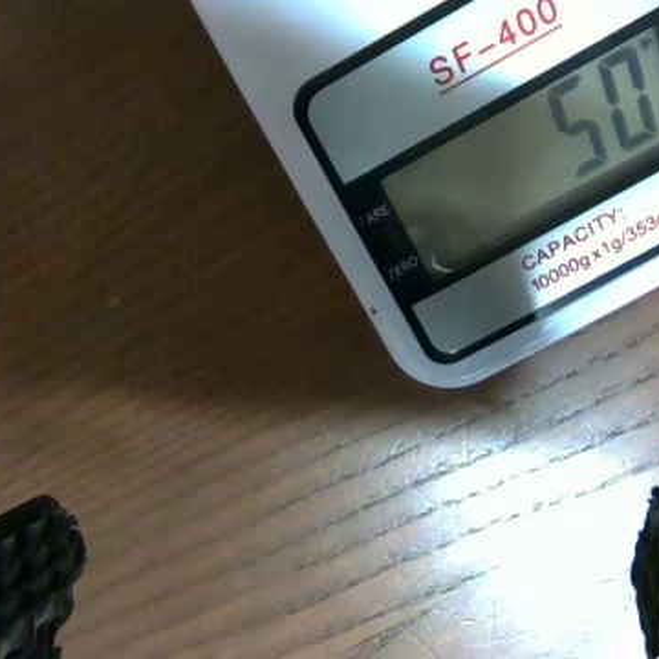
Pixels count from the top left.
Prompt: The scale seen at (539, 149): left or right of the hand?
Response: Right

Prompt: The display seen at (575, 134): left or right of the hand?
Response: Right

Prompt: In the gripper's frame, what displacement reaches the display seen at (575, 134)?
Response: Right: 0.038 meters / up: 0.058 meters / forward: 0.036 meters

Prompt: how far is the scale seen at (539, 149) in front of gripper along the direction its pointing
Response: Roughly 0.035 meters

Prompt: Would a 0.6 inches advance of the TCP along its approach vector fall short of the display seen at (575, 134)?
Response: Yes

